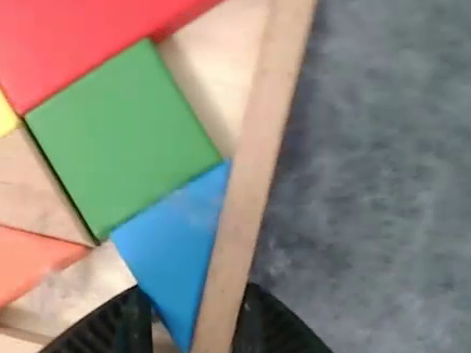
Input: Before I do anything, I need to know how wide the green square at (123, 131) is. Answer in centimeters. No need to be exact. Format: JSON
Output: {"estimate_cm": 4}
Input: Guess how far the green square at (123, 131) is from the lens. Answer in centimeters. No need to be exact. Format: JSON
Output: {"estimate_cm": 14}
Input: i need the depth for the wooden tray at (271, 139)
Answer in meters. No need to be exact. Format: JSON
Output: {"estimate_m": 0.13}
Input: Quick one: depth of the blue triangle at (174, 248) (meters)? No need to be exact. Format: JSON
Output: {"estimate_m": 0.14}
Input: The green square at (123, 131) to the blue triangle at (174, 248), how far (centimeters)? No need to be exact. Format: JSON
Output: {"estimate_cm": 4}
